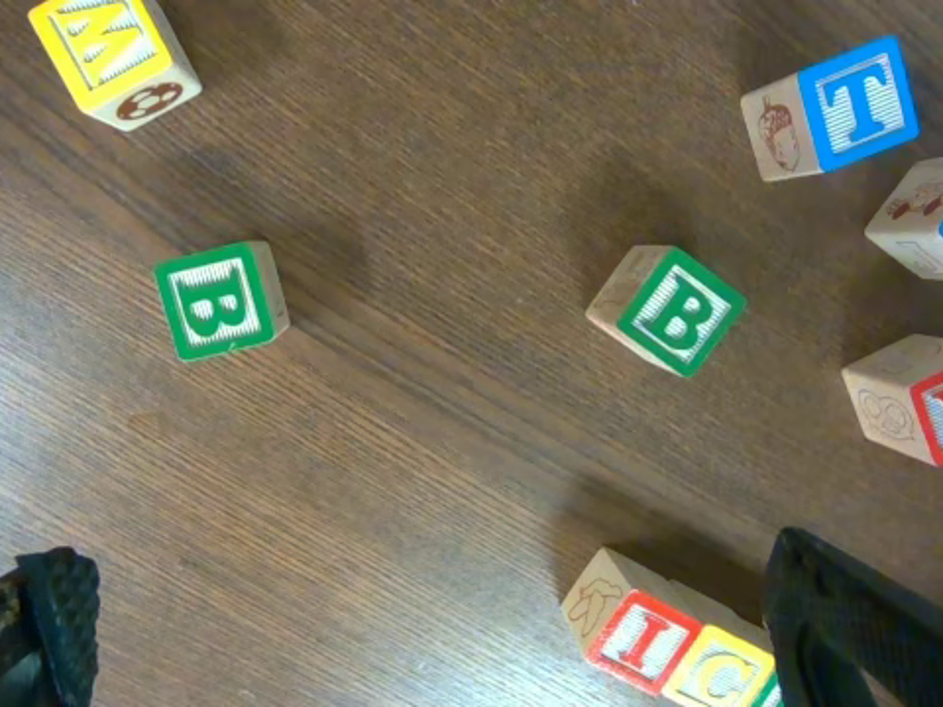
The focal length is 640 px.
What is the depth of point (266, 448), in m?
0.23
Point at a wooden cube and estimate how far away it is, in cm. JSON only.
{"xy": [932, 389], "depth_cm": 19.9}
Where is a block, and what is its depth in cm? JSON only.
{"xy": [828, 116], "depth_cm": 18.4}
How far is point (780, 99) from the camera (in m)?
0.19
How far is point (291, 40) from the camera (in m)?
0.21
